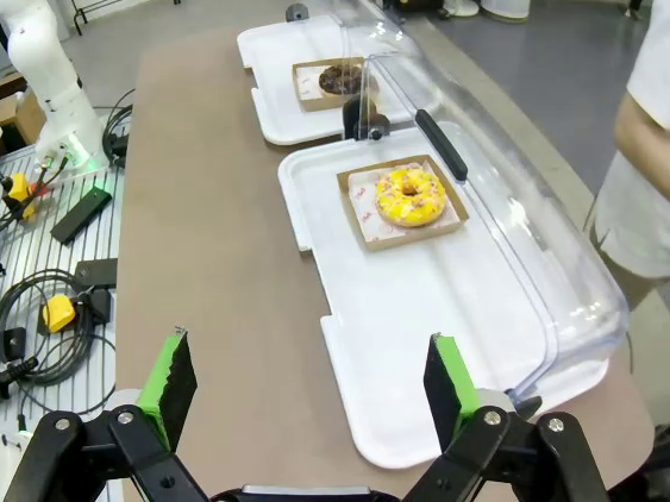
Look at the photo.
Quick one: is the yellow donut at <412, 199> under 1.7 inches wide? Answer yes or no.
No.
